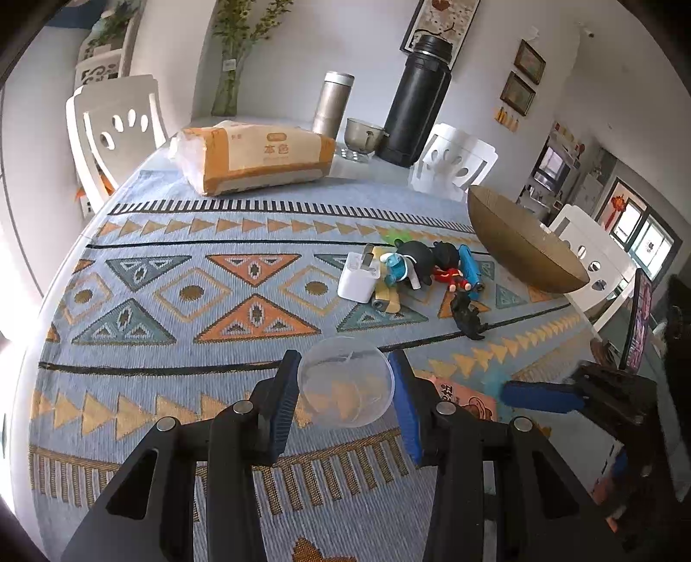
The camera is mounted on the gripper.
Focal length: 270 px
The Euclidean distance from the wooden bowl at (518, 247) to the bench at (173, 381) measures 0.371 m.
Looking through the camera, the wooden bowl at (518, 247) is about 0.279 m away.
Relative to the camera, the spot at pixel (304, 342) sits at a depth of 0.173 m.
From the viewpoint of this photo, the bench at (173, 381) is 0.124 m away.
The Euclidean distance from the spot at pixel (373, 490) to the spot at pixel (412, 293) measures 0.176 m.
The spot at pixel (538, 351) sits 0.236 m from the camera.
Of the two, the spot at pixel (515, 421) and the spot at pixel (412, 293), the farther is the spot at pixel (412, 293).
